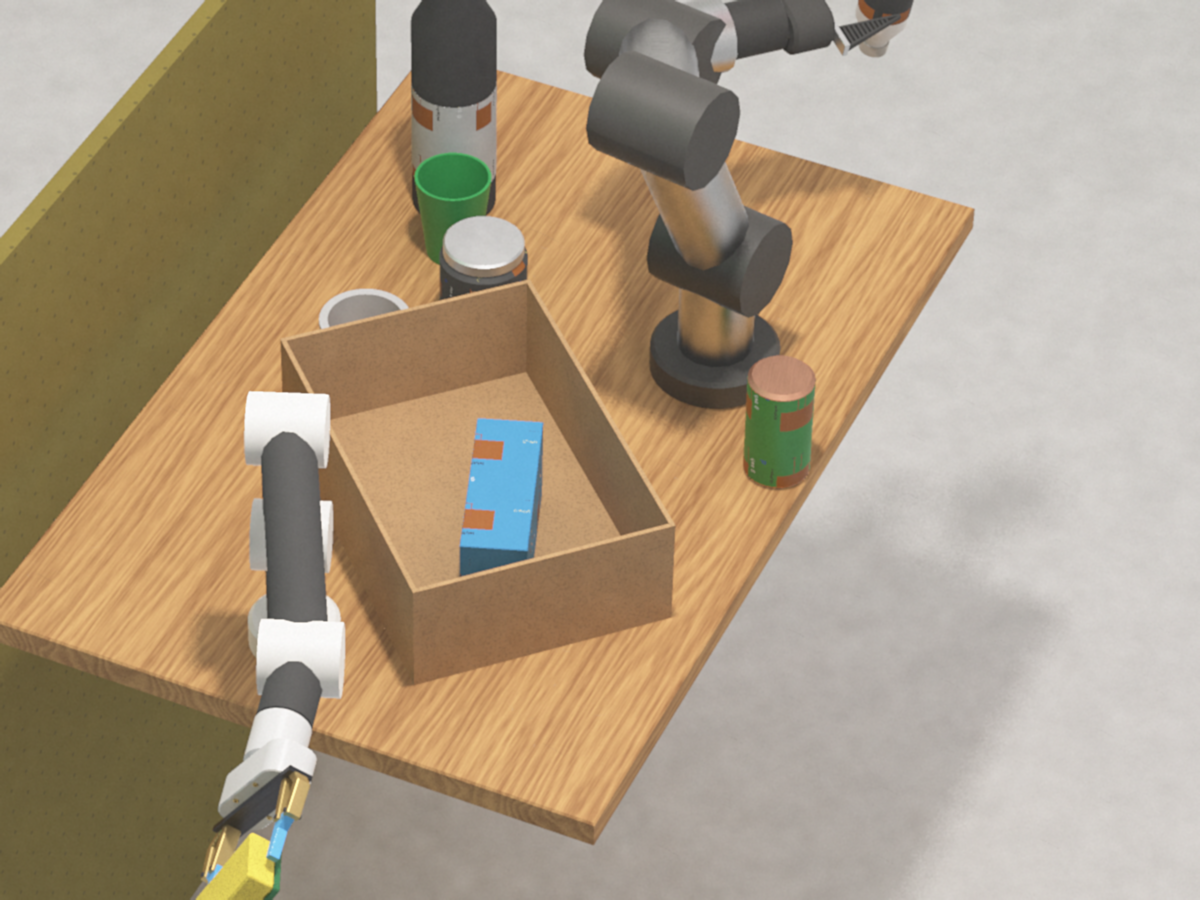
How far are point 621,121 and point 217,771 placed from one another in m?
1.291

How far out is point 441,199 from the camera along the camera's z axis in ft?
15.430

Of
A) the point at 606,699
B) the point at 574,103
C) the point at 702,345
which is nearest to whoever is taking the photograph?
the point at 606,699

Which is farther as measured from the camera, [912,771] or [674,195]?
[912,771]

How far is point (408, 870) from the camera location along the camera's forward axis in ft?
17.643

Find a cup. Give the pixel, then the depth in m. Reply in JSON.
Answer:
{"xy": [450, 195], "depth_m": 4.786}

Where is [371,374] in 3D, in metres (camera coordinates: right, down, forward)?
(-0.226, -0.075, 4.575)

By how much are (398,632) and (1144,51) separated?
254.5 centimetres

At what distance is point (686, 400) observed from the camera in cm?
461.9

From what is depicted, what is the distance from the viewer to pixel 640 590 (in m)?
4.359

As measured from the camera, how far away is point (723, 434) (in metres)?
4.595

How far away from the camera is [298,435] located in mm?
4149

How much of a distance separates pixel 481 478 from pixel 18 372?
466mm

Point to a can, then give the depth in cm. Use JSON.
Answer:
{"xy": [779, 421], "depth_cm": 447.3}

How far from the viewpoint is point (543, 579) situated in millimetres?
4299

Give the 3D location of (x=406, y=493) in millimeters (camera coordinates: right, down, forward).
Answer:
(-189, 42, 4517)

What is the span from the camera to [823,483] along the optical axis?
5.886 metres

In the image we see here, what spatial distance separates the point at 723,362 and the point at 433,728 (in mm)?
551

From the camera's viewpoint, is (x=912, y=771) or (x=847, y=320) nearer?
(x=847, y=320)
